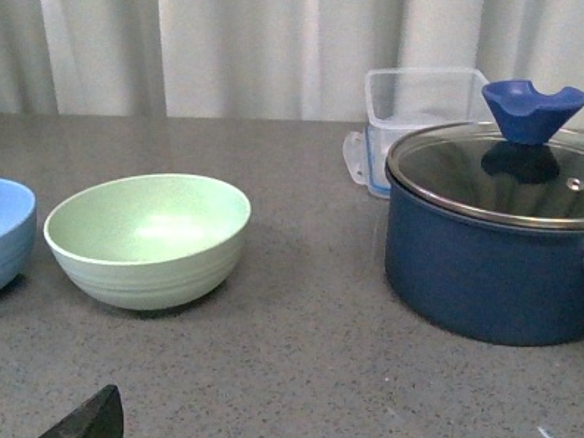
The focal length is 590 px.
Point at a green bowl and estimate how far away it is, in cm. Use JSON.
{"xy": [149, 240], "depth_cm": 44.8}
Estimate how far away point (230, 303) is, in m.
0.399
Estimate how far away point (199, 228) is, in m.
0.453
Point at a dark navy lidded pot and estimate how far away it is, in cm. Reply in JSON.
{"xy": [518, 230], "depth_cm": 30.9}
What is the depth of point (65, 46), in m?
0.740
